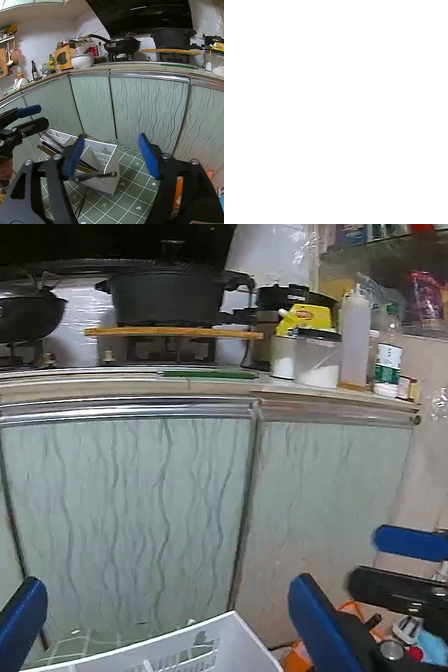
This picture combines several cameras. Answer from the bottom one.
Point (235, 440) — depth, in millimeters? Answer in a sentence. From the lens, point (235, 440) is about 605 mm away.
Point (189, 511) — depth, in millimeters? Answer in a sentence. From the lens, point (189, 511) is about 621 mm away.
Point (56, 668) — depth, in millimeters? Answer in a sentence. From the lens, point (56, 668) is about 167 mm away.
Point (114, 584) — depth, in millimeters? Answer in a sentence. From the lens, point (114, 584) is about 622 mm away.
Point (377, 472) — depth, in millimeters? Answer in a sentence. From the lens, point (377, 472) is about 731 mm away.
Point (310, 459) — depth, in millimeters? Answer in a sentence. From the lens, point (310, 459) is about 653 mm away.
